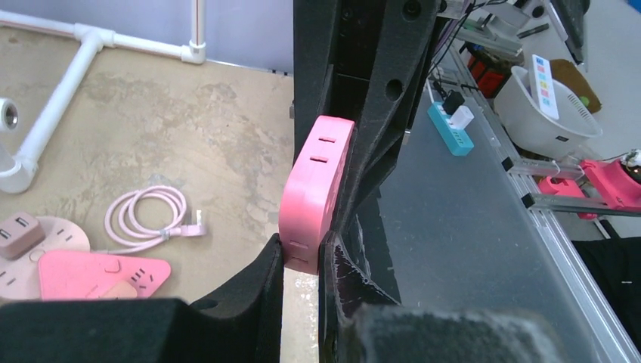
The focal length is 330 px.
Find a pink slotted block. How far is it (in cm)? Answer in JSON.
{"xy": [308, 202], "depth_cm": 11.7}
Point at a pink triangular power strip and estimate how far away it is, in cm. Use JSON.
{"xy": [81, 275], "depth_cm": 36.4}
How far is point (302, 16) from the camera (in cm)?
14.5
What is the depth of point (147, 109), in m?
0.604
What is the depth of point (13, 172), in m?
0.416
